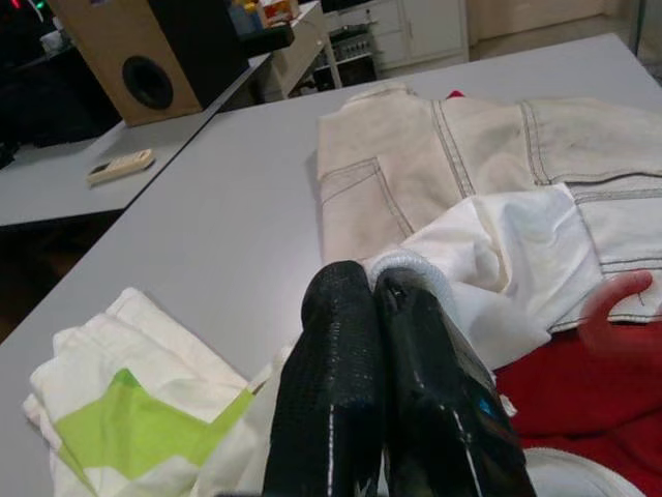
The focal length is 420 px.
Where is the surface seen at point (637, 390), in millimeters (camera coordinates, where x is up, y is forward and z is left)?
(-71, 216, -158)

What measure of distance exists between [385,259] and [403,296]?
32 mm

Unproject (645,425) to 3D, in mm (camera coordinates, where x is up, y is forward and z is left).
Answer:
(-87, 212, -159)

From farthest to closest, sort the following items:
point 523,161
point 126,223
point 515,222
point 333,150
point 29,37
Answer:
point 29,37 > point 126,223 > point 333,150 > point 523,161 > point 515,222

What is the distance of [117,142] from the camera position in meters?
0.862

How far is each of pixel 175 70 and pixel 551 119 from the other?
0.721 metres

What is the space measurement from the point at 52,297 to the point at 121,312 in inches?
6.32

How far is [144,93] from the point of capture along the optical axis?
85.9cm

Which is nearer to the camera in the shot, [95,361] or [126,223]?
[95,361]

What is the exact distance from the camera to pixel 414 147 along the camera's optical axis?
1.258ft

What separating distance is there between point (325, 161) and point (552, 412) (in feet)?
1.076

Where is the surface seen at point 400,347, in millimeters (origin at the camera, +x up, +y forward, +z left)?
(-15, 66, -10)

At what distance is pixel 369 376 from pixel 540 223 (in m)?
0.212

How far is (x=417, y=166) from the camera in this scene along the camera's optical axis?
37.1 cm

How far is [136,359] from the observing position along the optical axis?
34.5 centimetres

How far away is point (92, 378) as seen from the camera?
339mm

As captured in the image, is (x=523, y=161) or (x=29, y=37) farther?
(x=29, y=37)

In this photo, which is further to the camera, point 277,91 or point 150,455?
point 277,91

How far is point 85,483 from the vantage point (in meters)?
0.274

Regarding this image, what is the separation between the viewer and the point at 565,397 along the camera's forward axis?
22.3cm

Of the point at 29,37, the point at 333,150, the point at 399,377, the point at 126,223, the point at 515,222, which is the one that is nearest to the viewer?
the point at 399,377

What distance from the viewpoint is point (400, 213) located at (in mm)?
360

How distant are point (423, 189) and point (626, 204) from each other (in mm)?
145
